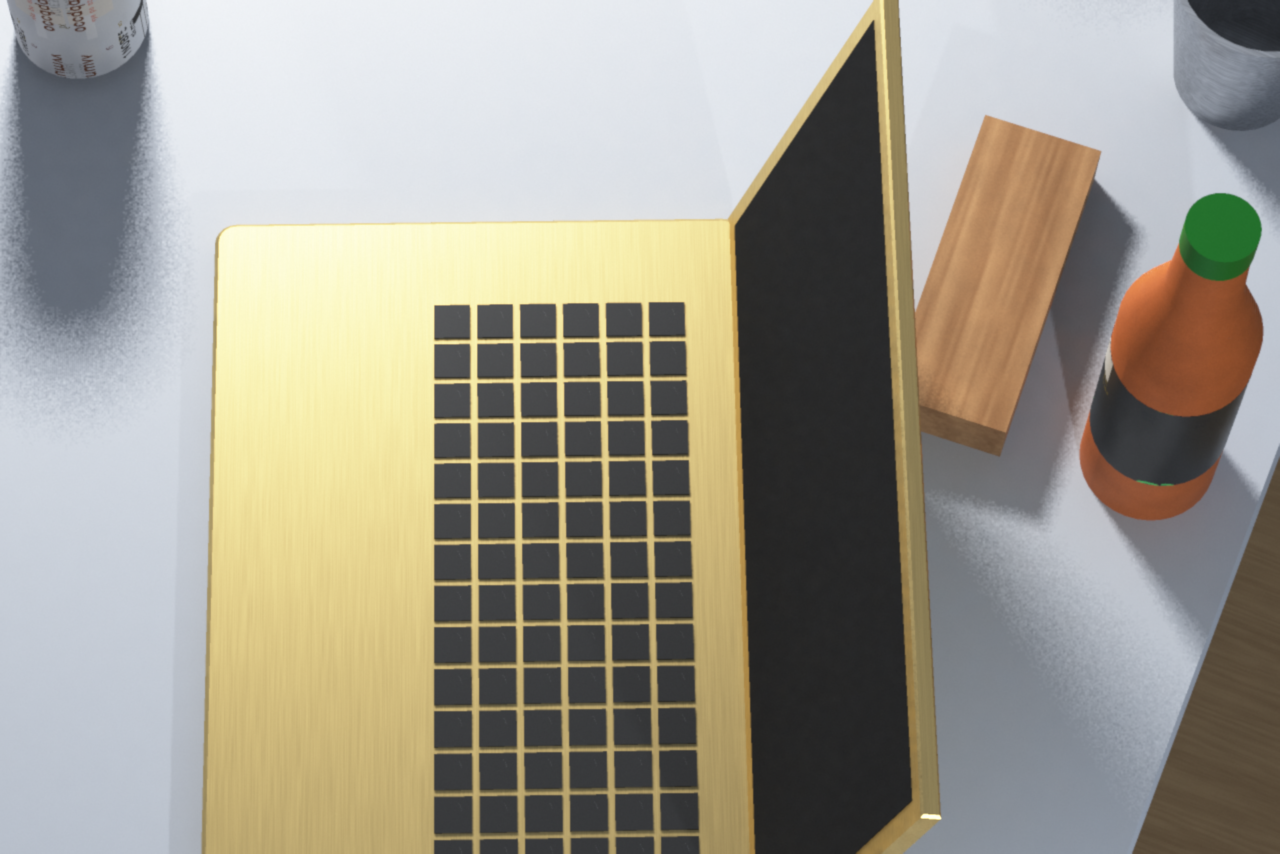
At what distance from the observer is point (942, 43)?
6.179 feet

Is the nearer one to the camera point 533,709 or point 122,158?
point 533,709

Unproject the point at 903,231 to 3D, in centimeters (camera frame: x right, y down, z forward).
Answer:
(10.3, -7.7, 160.5)

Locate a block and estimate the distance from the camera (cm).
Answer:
[997,279], 180.6 cm

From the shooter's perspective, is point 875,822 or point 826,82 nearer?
point 875,822

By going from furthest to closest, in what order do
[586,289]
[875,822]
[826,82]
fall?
[586,289]
[826,82]
[875,822]

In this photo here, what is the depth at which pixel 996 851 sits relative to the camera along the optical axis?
1731 millimetres

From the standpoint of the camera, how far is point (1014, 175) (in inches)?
71.91

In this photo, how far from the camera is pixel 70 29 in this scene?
182.1cm

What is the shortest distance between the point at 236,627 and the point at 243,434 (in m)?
0.090

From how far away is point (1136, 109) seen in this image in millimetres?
1871

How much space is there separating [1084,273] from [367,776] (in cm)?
39.7

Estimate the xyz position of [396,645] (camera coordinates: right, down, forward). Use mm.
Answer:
(-104, 93, 1751)

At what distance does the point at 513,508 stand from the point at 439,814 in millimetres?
142

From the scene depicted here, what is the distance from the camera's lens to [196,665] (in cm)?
175.9

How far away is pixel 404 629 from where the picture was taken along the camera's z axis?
5.755 ft

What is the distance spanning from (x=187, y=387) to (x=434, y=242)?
0.418ft

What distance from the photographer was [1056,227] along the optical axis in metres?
1.817
